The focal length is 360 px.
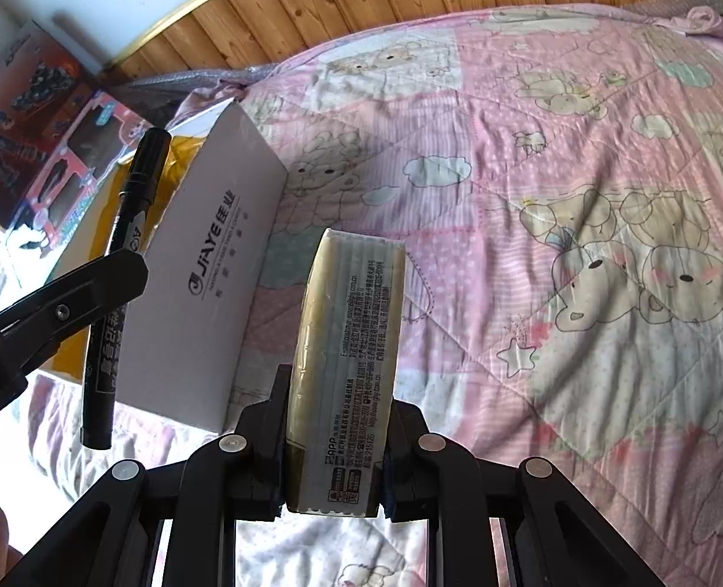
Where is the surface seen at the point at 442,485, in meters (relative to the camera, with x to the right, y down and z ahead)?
(0.018, 0.041, 0.067)

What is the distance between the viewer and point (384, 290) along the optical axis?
0.302 feet

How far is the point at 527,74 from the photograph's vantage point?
349mm

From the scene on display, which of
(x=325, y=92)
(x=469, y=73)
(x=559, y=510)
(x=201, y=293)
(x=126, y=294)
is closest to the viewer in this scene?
(x=559, y=510)

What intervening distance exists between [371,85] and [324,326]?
18.51 inches

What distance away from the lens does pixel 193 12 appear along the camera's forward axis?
19.00 inches

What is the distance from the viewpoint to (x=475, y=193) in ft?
0.966

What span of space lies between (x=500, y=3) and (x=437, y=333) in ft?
1.893

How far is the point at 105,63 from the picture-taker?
1.890ft

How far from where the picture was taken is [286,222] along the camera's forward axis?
36.5cm

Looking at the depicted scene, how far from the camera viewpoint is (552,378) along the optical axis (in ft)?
0.662

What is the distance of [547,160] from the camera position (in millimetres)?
281

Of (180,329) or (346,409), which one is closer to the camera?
(346,409)

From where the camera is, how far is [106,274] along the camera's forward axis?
9.9 centimetres

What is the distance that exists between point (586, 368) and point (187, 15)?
0.830 metres

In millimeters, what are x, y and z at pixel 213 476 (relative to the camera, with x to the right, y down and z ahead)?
(-30, 39, 64)

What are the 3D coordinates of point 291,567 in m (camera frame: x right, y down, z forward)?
(-0.044, 0.194, 0.193)

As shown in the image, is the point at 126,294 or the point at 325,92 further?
the point at 325,92

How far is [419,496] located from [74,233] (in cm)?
46.1

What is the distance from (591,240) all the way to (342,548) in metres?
0.284

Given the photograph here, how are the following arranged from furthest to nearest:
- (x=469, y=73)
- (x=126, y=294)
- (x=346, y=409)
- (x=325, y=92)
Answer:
1. (x=325, y=92)
2. (x=469, y=73)
3. (x=126, y=294)
4. (x=346, y=409)

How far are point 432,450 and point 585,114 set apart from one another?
1.243 feet

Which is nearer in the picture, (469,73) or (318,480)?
(318,480)
